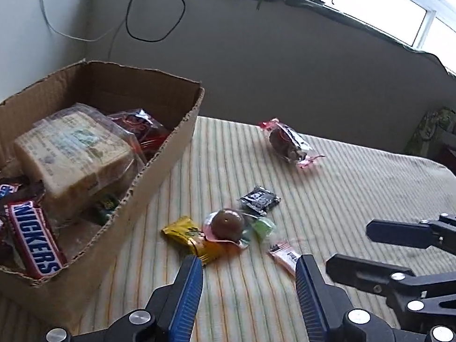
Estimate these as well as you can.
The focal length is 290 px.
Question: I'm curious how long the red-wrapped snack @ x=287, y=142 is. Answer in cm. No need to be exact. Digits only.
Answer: 8

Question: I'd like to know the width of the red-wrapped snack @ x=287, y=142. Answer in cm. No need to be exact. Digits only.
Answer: 3

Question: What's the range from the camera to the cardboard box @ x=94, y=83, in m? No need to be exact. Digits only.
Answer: 0.30

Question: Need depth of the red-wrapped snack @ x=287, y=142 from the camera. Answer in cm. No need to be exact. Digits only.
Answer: 33

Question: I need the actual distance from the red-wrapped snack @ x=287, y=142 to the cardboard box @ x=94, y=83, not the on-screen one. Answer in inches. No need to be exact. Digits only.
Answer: 10

